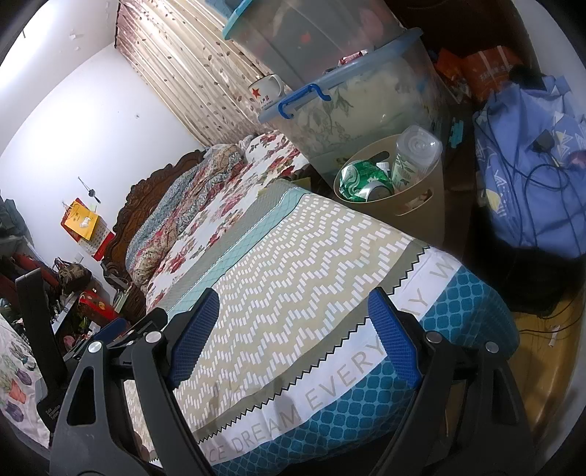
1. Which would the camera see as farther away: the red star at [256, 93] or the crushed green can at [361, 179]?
As for the red star at [256, 93] and the crushed green can at [361, 179], the farther away is the red star.
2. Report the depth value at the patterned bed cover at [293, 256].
The patterned bed cover at [293, 256] has a depth from the camera of 33.9 cm.
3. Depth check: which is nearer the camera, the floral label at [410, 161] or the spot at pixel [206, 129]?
Of the floral label at [410, 161] and the spot at pixel [206, 129], the camera is closer to the floral label at [410, 161].
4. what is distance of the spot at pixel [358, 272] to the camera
The distance from the camera to the spot at pixel [358, 272] is 24.0 cm.
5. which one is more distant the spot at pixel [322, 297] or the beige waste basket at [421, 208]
Comparing the spot at pixel [322, 297] with the beige waste basket at [421, 208], the object at greater depth is the beige waste basket at [421, 208].
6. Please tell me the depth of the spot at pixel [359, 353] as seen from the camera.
The spot at pixel [359, 353] appears at a camera distance of 17.3 cm.
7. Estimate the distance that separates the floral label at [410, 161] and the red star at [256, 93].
The red star at [256, 93] lies at a distance from the floral label at [410, 161] of about 50.1 cm.
